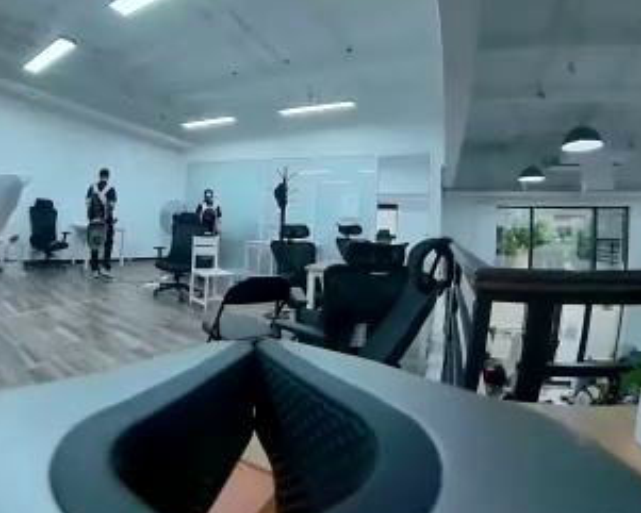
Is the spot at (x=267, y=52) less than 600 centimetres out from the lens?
yep
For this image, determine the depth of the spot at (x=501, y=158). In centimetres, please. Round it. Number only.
543
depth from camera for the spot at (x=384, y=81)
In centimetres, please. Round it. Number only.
491
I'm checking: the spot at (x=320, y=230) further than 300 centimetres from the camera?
yep
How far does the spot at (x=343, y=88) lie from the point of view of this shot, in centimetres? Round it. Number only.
522
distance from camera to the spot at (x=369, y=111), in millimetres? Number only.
5215
